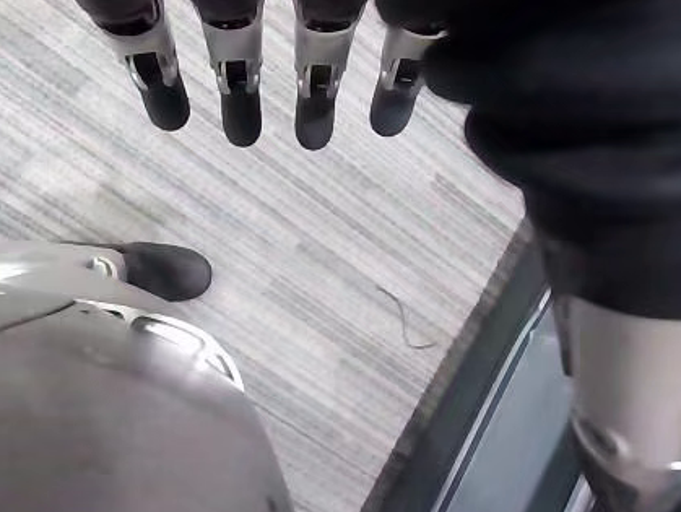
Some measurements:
The camera sees pixel 447,324 at a depth of 69 cm.
Judging by eye, pixel 670,215 is 6 cm from the camera.
Pixel 13,226 lies at roughly 52 cm from the camera.
The camera's distance to pixel 462,374 comes out to 67 cm.
The camera depth at pixel 431,363 is 68 cm.
